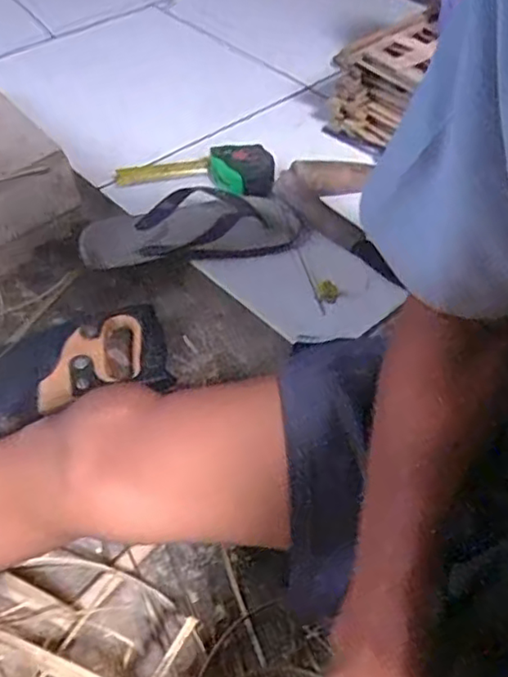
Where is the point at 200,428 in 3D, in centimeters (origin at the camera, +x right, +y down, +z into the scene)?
(-3.9, 6.6, 45.6)

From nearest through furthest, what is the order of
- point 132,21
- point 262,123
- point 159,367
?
point 159,367, point 262,123, point 132,21

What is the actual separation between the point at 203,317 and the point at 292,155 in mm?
299

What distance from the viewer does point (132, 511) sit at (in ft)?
1.445

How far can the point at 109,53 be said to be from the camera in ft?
3.495

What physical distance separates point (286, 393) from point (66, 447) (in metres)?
0.173

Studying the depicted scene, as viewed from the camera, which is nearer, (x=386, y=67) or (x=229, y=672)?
(x=229, y=672)

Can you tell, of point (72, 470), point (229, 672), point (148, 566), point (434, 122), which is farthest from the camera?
point (148, 566)

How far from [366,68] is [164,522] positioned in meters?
0.646

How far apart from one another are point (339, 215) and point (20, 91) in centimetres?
51.8

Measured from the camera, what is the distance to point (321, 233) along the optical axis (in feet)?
2.438

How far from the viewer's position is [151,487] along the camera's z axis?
0.441m

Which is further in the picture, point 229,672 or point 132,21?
point 132,21

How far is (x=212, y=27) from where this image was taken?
1263mm

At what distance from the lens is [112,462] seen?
0.440 m

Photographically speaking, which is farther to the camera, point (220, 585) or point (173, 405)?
point (220, 585)

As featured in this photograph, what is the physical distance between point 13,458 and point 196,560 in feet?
0.617

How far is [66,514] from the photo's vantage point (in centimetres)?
44.8

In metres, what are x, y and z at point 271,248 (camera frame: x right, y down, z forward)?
(0.021, -0.106, 0.742)

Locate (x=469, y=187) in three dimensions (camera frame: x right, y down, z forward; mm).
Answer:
(102, -72, 298)

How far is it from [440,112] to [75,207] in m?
0.620

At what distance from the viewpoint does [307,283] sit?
73.1 cm

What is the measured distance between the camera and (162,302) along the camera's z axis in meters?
0.722
